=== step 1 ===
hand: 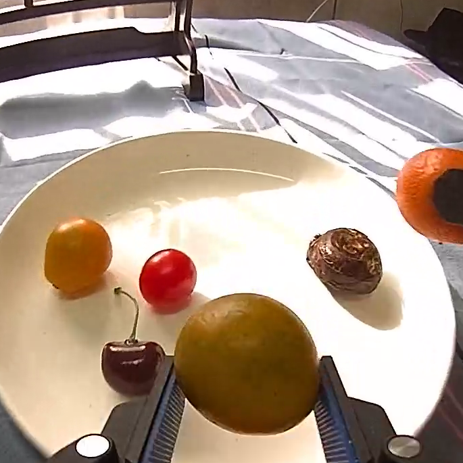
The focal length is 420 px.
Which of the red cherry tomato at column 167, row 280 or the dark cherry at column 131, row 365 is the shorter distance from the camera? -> the dark cherry
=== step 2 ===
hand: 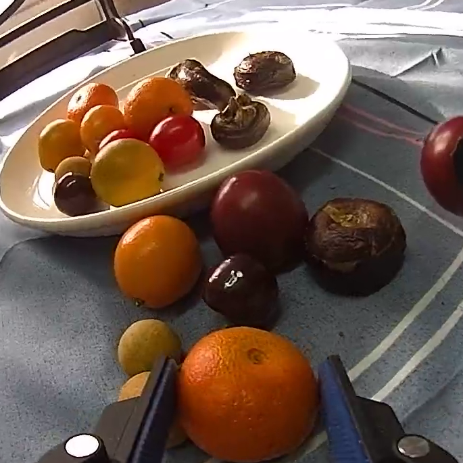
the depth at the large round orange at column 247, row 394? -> 0.105 meters
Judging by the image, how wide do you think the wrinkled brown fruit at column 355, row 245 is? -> 0.040 meters
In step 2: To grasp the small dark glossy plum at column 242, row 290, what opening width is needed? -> 0.031 meters
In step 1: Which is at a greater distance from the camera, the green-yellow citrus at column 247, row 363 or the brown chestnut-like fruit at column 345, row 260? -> the brown chestnut-like fruit
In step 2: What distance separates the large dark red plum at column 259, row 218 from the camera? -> 0.163 meters
